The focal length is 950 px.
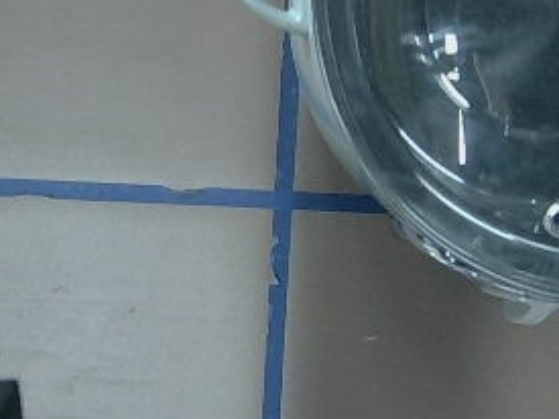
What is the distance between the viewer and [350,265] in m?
0.51

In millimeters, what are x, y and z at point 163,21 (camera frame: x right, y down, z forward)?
(-60, -98, 489)

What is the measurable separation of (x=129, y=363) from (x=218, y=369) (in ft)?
0.16

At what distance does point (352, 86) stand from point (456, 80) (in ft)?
0.31

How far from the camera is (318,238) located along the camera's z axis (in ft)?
1.68

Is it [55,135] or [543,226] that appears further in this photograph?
[55,135]

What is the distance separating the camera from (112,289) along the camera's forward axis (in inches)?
20.23

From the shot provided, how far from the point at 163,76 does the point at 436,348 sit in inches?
8.15

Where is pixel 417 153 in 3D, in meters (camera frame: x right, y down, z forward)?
(0.055, -0.022, 0.382)

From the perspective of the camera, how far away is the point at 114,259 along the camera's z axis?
0.51 m

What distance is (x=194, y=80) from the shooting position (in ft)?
1.62

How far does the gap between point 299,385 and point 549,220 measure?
0.640 ft

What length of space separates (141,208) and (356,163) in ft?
0.53

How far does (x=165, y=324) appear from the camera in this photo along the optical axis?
51.8 cm

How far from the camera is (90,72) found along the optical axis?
0.49 meters

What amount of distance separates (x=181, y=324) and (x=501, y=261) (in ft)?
0.66

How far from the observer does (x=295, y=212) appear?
1.667 ft

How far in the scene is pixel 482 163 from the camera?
0.42m

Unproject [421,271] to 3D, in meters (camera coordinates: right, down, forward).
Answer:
(0.076, 0.033, 0.514)

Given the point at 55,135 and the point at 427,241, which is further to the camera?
the point at 55,135

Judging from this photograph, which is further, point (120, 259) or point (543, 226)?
point (120, 259)
